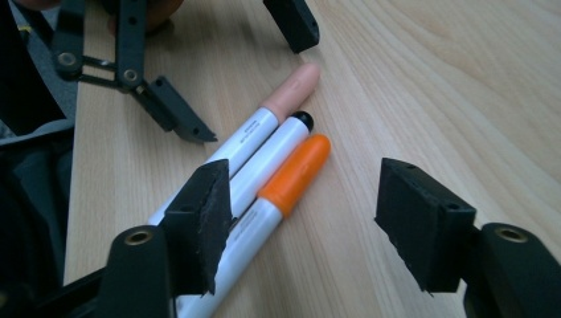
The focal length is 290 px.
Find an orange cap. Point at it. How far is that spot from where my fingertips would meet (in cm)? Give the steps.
Where the fingertips would meet: at (302, 181), depth ~ 11.2 cm
Orange cap: at (298, 170), depth ~ 13.8 cm
Forward = object depth - fingertip depth = 13.8 - 11.2 = 2.6 cm
Right of the fingertips ~ 0.0 cm
Down from the fingertips ~ -0.3 cm
Distance = sqrt(forward**2 + right**2 + down**2) = sqrt(2.6**2 + 0.0**2 + (-0.3)**2) = 2.6 cm
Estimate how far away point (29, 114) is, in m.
0.32
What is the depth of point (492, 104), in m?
0.18
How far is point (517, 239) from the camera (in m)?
0.06
